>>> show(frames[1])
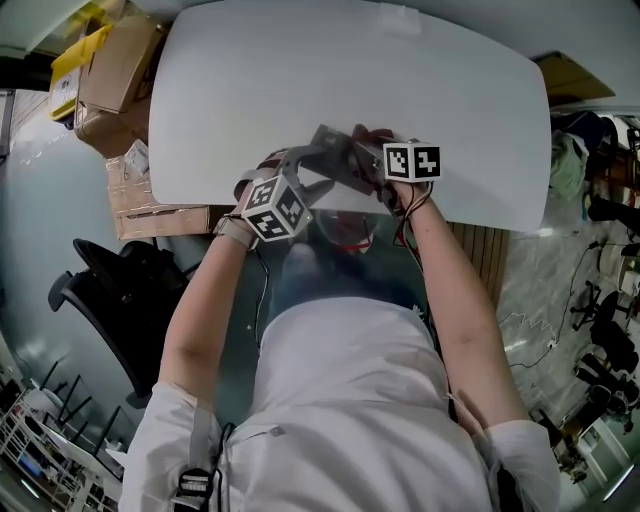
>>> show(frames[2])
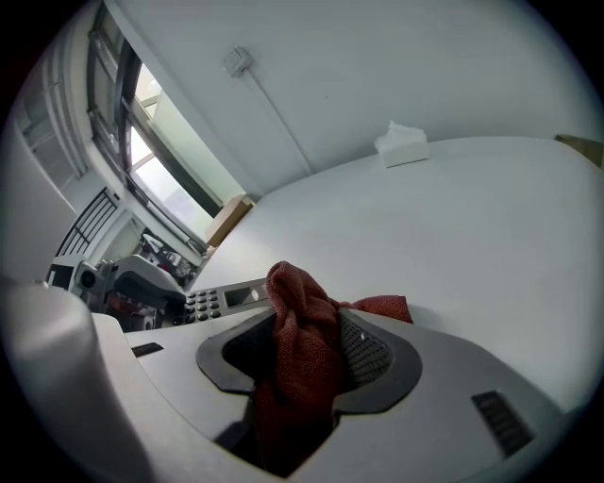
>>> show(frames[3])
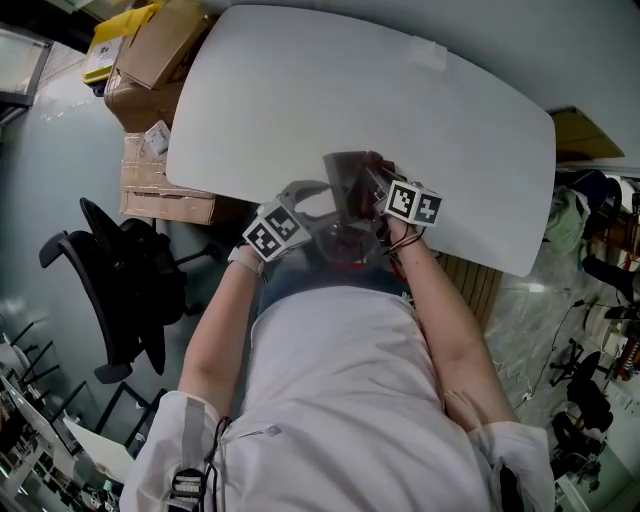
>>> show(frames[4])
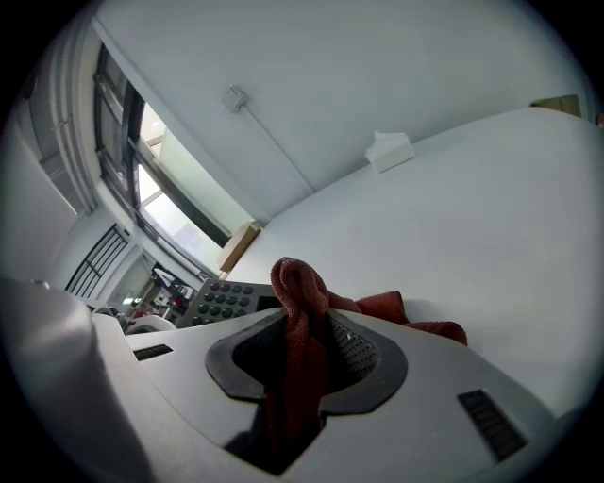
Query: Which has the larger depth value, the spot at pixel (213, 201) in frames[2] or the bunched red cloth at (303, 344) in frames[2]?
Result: The spot at pixel (213, 201) in frames[2].
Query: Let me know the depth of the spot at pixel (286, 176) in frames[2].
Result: 56.6 cm.
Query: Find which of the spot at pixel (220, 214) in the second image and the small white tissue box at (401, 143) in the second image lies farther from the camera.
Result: The spot at pixel (220, 214) in the second image.
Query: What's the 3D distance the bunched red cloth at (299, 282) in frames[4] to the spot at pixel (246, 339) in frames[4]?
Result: 5.2 cm.
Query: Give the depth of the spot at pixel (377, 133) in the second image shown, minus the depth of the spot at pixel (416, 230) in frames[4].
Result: 20.9 cm.
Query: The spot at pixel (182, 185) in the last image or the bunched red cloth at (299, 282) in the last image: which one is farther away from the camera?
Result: The spot at pixel (182, 185) in the last image.
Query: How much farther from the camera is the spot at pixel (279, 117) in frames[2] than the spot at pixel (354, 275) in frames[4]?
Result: 22.8 cm.
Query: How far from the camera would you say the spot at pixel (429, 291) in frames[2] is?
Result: 9.9 cm.
